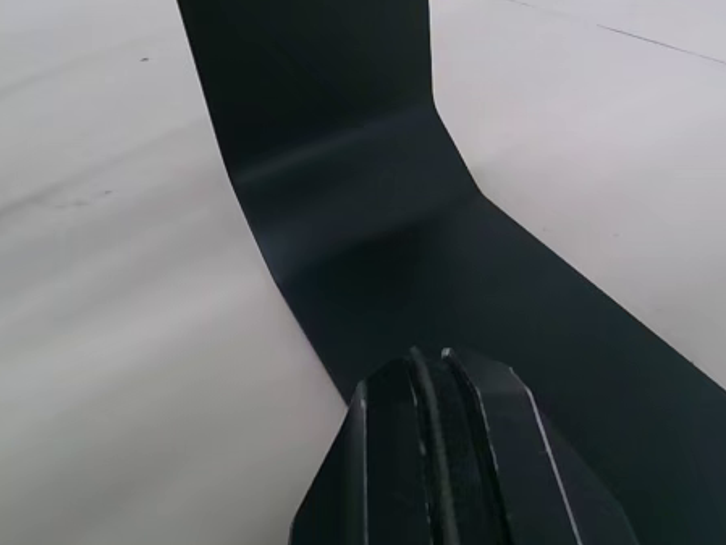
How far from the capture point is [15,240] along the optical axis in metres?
0.158

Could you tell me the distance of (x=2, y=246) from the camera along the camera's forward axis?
15.6cm

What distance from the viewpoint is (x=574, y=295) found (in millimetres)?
121

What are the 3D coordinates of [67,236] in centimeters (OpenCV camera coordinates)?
(-7.2, -0.8, 15.6)

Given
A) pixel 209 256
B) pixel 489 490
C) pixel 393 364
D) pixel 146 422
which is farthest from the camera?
pixel 209 256

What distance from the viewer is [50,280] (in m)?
0.144

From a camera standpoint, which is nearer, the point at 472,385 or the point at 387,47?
the point at 472,385

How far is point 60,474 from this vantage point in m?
0.104

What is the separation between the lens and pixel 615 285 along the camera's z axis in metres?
0.124

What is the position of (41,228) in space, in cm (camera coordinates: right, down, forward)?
(-8.1, -1.1, 16.0)

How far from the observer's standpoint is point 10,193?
0.174 metres

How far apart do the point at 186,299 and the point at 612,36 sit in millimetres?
161

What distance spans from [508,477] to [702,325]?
0.071 meters

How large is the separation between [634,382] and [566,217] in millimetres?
48

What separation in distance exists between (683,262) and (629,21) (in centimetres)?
12.1

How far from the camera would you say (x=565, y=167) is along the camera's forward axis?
6.16 inches

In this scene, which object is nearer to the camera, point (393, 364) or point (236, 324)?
point (393, 364)

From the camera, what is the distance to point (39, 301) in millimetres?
139

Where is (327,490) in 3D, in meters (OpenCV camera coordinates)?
(-0.004, 0.023, 0.066)

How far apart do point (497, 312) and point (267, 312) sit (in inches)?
1.77

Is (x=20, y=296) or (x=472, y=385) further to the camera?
(x=20, y=296)

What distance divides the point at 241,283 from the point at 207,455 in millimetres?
42

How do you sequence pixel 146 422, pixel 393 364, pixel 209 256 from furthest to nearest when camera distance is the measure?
1. pixel 209 256
2. pixel 146 422
3. pixel 393 364
